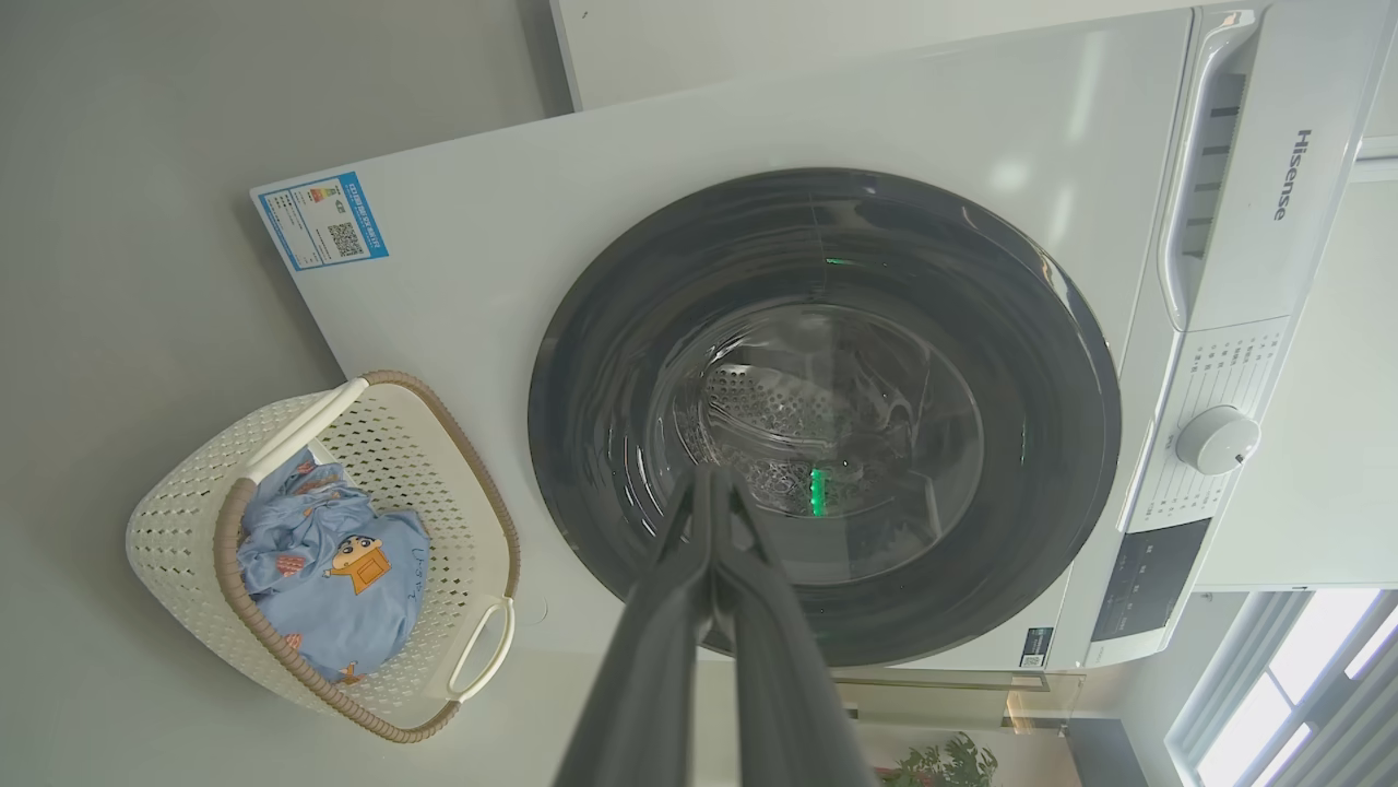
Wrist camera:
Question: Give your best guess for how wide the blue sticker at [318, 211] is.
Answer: ~6.7 centimetres.

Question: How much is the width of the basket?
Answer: ~30.7 centimetres.

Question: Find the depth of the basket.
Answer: ~49.1 centimetres.

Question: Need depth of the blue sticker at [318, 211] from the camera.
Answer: ~43.6 centimetres.

